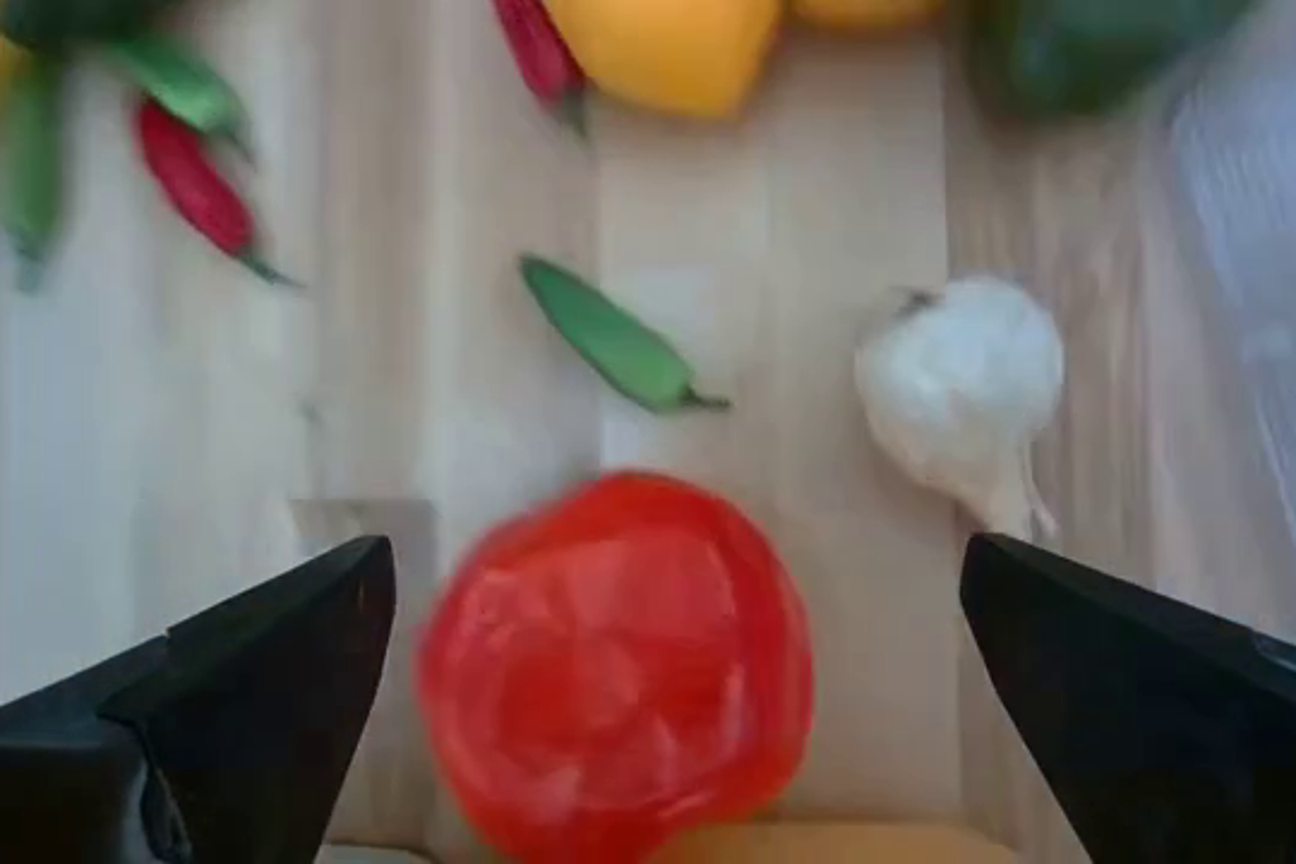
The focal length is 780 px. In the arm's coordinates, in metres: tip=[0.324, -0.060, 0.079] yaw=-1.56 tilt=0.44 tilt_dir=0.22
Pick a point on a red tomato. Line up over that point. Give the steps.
Red tomato: at (618, 663)
Spot straight below the gripper: (681, 557)
Offset right in the image ≈ -0.012 m
Offset up in the image ≈ -0.020 m
Image right, in the arm's axes = (cos(yaw), sin(yaw)) = (cos(-1.56), sin(-1.56)) = (0.011, -1.000)
Image up, in the arm's axes = (-sin(yaw), cos(yaw)) = (1.000, 0.011)
Move = offset right · image right + offset up · image up = -0.012 · (0.011, -1.000) + (-0.020) · (1.000, 0.011) = (-0.020, 0.012) m
Target = tip + move = (0.324, -0.060) + (-0.020, 0.012) = (0.304, -0.048) m
Length of the move = √((-0.020)² + 0.012²) = 0.023 m
Lined up before the move (within 0.02 m)? 0.023 ≥ 0.02, so no
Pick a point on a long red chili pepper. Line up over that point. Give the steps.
Long red chili pepper: at (202, 195)
Spot straight below the gripper: (681, 557)
Offset right in the image ≈ -0.126 m
Offset up in the image ≈ 0.091 m
Image right, in the arm's axes = (cos(yaw), sin(yaw)) = (cos(-1.56), sin(-1.56)) = (0.011, -1.000)
Image up, in the arm's axes = (-sin(yaw), cos(yaw)) = (1.000, 0.011)
Move = offset right · image right + offset up · image up = -0.126 · (0.011, -1.000) + 0.091 · (1.000, 0.011) = (0.090, 0.127) m
Target = tip + move = (0.324, -0.060) + (0.090, 0.127) = (0.414, 0.067) m
Length of the move = √(0.090² + 0.127²) = 0.156 m
Lined up before the move (within 0.02 m)? 0.156 ≥ 0.02, so no
